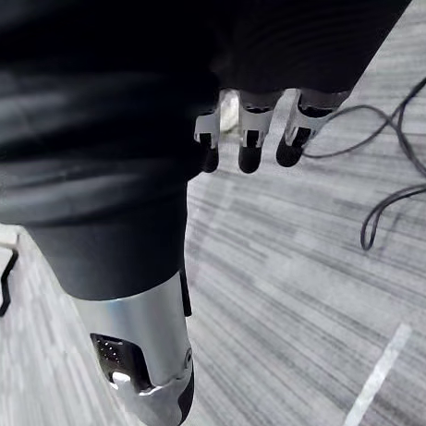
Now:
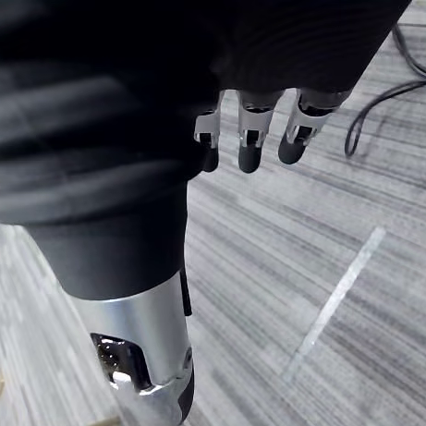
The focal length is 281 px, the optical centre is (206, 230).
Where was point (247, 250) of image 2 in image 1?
[264, 336]
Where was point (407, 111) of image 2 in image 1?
[420, 210]
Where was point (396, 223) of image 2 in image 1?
[422, 321]
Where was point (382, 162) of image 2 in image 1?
[400, 256]
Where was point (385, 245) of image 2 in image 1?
[413, 344]
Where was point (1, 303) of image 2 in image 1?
[4, 369]
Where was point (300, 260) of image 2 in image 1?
[321, 353]
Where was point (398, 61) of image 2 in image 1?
[407, 165]
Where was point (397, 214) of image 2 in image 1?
[422, 312]
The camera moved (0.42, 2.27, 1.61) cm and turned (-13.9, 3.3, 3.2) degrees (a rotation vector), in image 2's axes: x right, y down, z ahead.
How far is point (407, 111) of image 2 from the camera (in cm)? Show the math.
In image 1: (420, 210)
Lens distortion: small
With the camera's turn undone = (420, 210) rotated by (13.9, -3.3, -3.2) degrees = (402, 129)
Parallax in y = 129 - 111 = 18 px
Pixels from centre = 129 - 230 = -101 px
Depth = (focal length * move down - pixels from centre * move ahead) / parallax = (281 * 2.27 - (-101) * 1.61) / 18 = (637.87 - (-162.61)) / 18 = 800.48 / 18 = 44.5 cm
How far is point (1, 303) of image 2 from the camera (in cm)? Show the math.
In image 1: (4, 369)
Lens distortion: small
With the camera's turn undone = (4, 369) rotated by (13.9, -3.3, -3.2) degrees = (4, 306)
Parallax in x = 4 - 1 = 3 px, too small to triangulate
Estimated depth ≈ 161.7 cm
